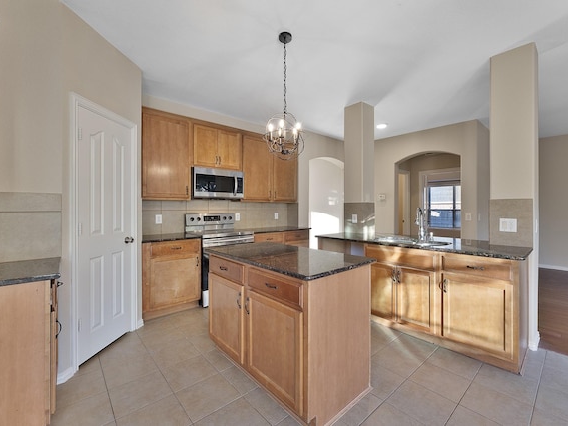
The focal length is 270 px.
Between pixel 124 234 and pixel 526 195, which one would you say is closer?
pixel 526 195

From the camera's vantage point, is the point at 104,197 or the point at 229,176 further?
the point at 229,176

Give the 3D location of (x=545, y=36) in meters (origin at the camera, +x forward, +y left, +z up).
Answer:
(2.08, -2.14, 1.44)

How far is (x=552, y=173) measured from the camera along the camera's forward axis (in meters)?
4.93

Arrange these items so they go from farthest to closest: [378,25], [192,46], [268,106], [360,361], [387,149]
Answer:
[387,149] > [268,106] > [192,46] > [378,25] > [360,361]

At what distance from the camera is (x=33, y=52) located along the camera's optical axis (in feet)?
6.22

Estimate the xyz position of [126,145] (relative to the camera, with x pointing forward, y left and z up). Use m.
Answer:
(2.70, 1.52, 0.66)

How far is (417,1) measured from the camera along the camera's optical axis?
1799mm

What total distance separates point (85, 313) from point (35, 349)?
87 centimetres

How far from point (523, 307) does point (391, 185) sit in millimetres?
3493

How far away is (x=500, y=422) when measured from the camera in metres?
1.47

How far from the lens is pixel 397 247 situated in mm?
2535

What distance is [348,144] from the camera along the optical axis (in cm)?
360

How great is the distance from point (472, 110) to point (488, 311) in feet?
9.91

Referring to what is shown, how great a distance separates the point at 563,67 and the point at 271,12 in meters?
2.97

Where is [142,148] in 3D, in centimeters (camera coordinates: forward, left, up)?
(322, 164, 75)

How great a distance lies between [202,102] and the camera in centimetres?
362

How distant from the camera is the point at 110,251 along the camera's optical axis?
98.5 inches

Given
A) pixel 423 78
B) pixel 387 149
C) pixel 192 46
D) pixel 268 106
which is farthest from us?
pixel 387 149

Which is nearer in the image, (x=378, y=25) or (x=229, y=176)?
(x=378, y=25)

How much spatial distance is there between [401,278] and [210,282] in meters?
1.76

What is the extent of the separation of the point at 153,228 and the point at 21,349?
2.24 m

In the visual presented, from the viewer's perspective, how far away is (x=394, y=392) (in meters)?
1.76
